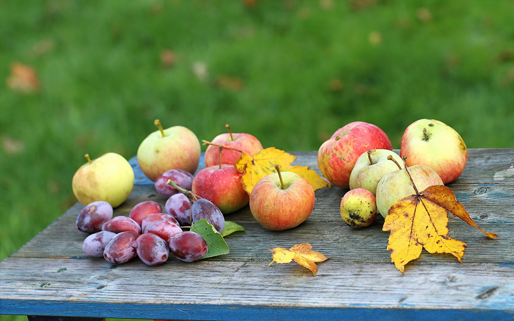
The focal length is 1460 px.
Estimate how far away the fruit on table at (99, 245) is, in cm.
155.6
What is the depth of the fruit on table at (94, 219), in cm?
161.0
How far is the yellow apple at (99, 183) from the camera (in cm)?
167.8
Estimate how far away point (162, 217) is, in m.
1.571
